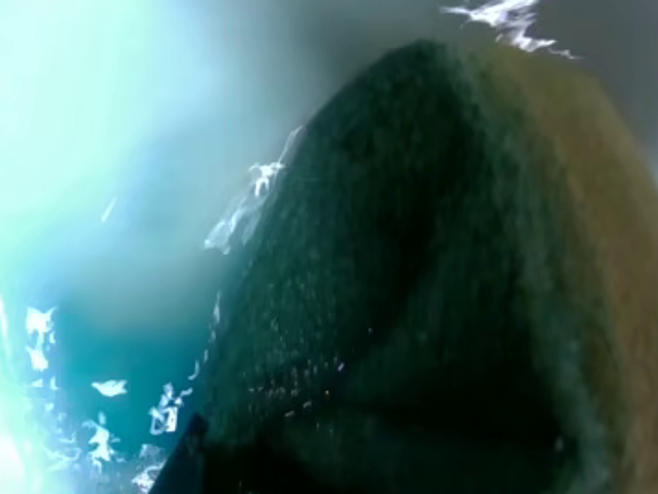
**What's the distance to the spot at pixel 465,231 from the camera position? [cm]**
Around 10.0 cm.

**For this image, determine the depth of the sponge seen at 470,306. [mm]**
Somewhere near 99 mm.

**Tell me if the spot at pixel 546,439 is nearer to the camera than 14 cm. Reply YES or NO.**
YES

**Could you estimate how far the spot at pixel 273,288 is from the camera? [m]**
The depth is 0.101 m.

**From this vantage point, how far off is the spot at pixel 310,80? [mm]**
It's 110 mm away.

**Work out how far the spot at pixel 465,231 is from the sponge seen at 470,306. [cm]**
Straight line: 1.2 cm.

